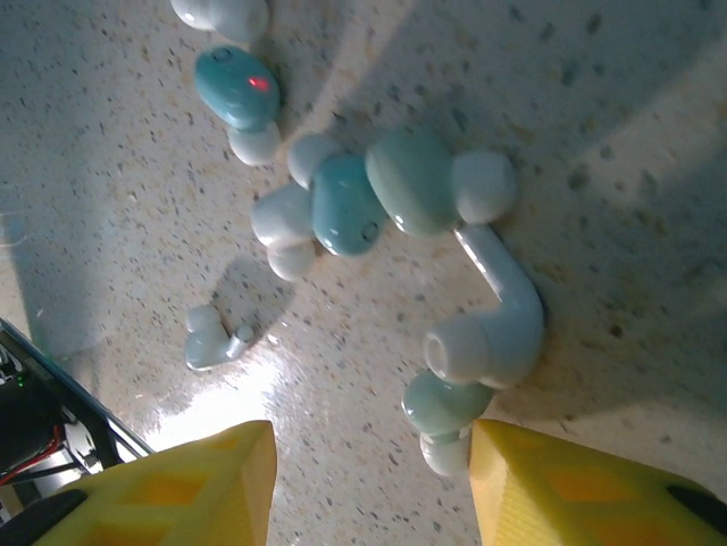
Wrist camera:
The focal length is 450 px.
the depth at point (316, 338), in inches? Round it.
Answer: approx. 5 inches
is point (124, 74) further away than 13 inches from cam
Answer: no
What's the distance to point (501, 288) from the camera position, in inches? Round it.
Answer: approx. 3 inches
Roughly how far is point (124, 74) from point (618, 371) in the actual scene, in inches? Round it.
Answer: approx. 6 inches
What's the range from the camera to point (618, 371), in inches? Round it.
Answer: approx. 3 inches
Which sits closer to the camera, point (571, 490) or point (93, 203), in this frame?
Answer: point (571, 490)
How far does point (501, 288) sit from point (93, 203), in inches? Round it.
Answer: approx. 7 inches
